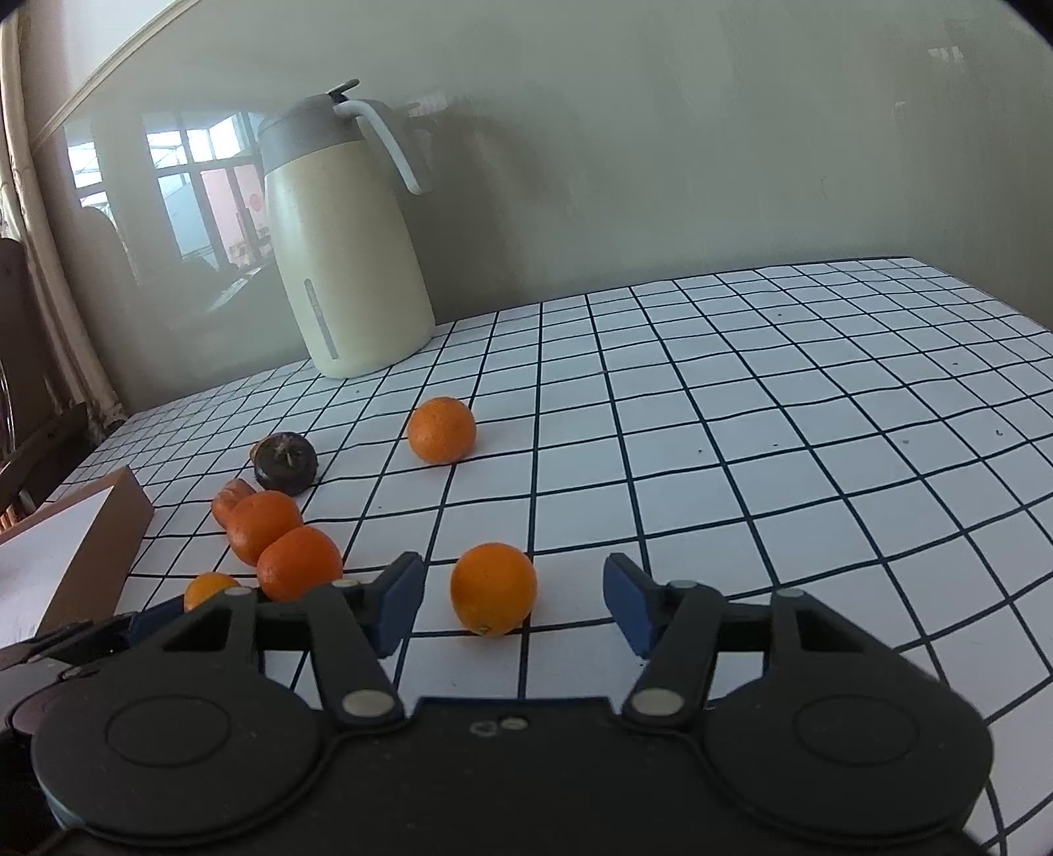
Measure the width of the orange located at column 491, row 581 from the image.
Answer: 3.0 cm
